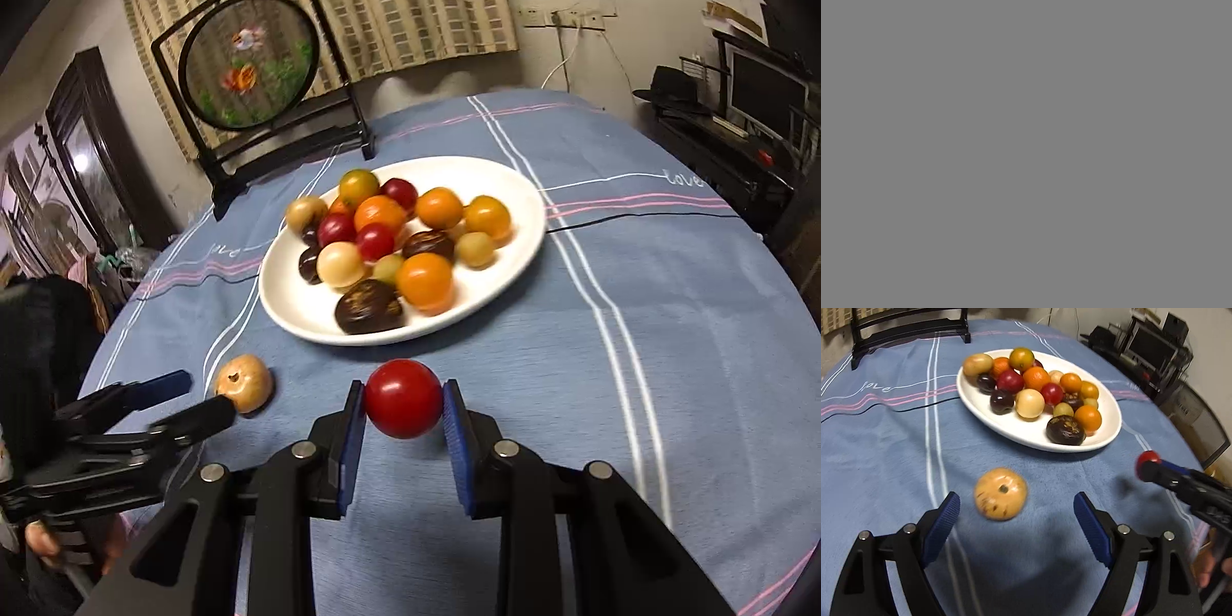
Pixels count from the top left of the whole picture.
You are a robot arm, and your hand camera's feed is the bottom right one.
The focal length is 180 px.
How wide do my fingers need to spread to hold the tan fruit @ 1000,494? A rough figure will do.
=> 4 cm.
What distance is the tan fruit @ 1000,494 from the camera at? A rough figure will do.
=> 13 cm.
